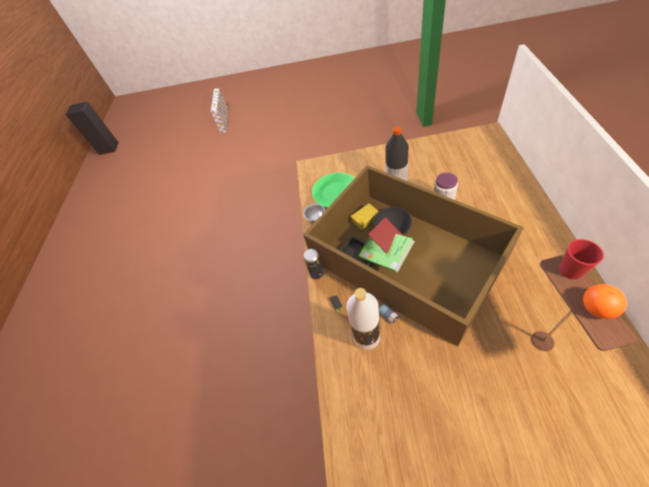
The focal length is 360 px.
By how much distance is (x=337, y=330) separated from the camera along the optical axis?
121.1 centimetres

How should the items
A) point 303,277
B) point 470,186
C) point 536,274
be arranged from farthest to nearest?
point 303,277, point 470,186, point 536,274

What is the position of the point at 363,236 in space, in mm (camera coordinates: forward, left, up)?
(1417, -156, 27)

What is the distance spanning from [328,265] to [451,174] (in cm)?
57.1

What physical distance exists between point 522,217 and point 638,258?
1.305ft

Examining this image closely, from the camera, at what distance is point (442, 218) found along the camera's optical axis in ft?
4.379

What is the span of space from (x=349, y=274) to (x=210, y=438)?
1378 millimetres

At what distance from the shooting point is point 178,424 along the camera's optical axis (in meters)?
2.017

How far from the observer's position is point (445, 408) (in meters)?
1.026

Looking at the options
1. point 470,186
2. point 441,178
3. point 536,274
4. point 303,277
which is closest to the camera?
point 536,274

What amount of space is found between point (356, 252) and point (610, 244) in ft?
2.666

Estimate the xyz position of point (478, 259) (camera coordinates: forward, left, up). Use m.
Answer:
(1.283, -0.552, -0.057)

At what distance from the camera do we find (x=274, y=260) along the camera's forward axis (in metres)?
2.573

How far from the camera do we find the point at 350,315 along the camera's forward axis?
3.230ft

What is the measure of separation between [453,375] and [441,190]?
64.9 cm

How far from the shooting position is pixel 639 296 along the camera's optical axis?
1.037 meters

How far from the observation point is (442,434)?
990mm

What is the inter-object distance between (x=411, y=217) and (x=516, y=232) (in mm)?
406

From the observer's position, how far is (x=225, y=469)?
6.080ft

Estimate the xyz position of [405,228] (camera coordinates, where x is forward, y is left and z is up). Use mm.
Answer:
(1394, -315, 59)

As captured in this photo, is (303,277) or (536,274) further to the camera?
(303,277)

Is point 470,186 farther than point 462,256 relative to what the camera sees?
Yes
